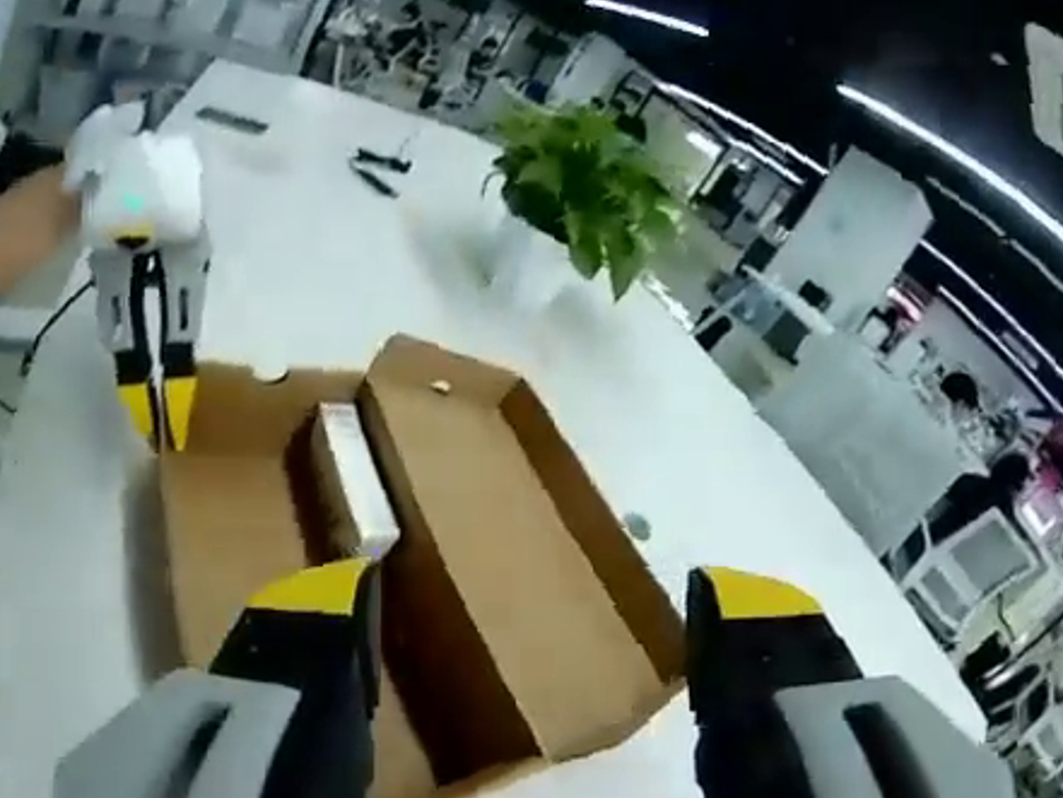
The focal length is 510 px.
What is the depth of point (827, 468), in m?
0.919
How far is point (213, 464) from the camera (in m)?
0.329
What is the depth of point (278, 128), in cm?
97.4
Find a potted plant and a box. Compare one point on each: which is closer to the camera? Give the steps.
Potted plant: at (582, 189), depth ≈ 71.0 cm
Box: at (533, 647), depth ≈ 26.5 cm
Compare the depths: 26.5 < 71.0
Closer to the camera: box
